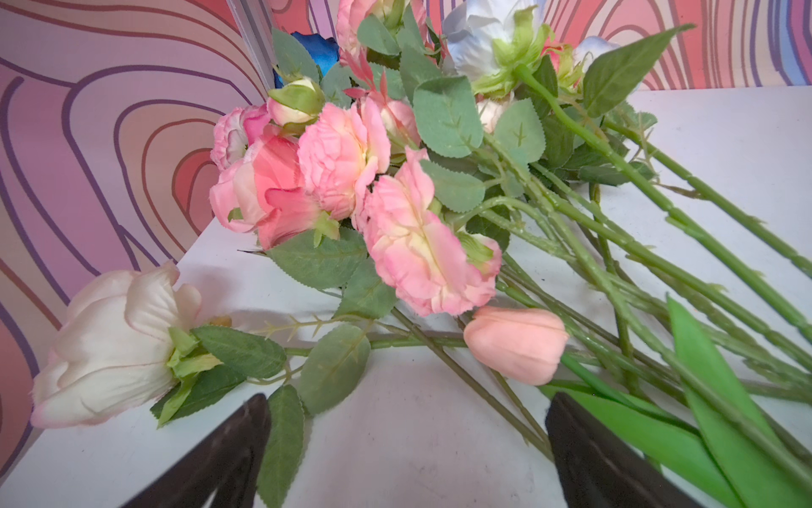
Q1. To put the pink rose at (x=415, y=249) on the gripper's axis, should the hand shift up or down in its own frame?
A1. Up

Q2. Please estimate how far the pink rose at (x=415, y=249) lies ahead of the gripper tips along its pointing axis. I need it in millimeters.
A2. Around 44 mm

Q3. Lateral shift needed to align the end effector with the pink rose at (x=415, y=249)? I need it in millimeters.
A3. Right: 3 mm

